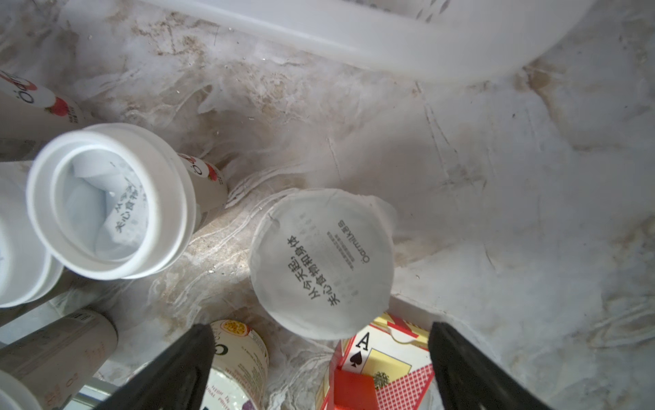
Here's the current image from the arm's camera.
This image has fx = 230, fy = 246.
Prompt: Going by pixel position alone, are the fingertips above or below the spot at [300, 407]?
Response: In the picture, the fingertips are above the spot at [300, 407].

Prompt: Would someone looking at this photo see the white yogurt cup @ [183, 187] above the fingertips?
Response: Yes.

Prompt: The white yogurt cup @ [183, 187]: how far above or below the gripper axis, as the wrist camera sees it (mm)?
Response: I'd say 45 millimeters up.

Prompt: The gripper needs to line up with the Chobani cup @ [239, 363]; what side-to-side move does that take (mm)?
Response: It comes to 56 millimeters to the left.

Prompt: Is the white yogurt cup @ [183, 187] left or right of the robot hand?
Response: Left, no doubt.

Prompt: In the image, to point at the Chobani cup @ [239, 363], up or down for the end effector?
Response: Should be down.

